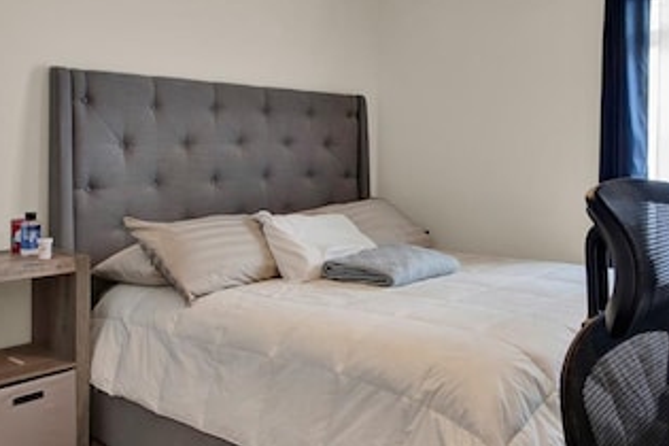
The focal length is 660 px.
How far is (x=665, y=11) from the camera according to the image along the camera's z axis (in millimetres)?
2931

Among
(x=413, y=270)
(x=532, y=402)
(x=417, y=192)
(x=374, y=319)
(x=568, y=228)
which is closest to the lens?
(x=532, y=402)

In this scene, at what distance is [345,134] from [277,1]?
2.84 ft

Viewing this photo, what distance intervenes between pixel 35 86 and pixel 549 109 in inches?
96.1

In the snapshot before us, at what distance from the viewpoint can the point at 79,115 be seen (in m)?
3.05

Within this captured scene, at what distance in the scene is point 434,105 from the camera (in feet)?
13.2

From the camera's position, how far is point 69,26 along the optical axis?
10.1 ft

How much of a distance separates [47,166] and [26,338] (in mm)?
728

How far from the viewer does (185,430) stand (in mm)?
2611

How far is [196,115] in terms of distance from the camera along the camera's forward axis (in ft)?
11.2

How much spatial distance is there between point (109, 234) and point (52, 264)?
43 centimetres

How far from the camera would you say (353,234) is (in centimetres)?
334

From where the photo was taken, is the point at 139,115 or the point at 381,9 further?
the point at 381,9

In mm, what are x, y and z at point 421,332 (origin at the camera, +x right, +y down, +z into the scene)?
(274, 332, 2036)

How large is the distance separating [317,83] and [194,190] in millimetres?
1054

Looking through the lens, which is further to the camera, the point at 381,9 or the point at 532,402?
the point at 381,9

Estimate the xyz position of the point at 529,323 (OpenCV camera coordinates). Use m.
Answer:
(0.63, 0.33, 2.08)

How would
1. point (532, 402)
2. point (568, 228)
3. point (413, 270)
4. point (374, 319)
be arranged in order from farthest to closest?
1. point (568, 228)
2. point (413, 270)
3. point (374, 319)
4. point (532, 402)

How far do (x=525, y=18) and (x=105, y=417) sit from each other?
9.24 feet

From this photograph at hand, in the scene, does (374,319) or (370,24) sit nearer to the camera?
(374,319)

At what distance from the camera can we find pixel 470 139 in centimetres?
386

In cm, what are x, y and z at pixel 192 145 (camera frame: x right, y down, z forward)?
(-67, -39, 341)

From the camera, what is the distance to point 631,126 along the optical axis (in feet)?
9.97
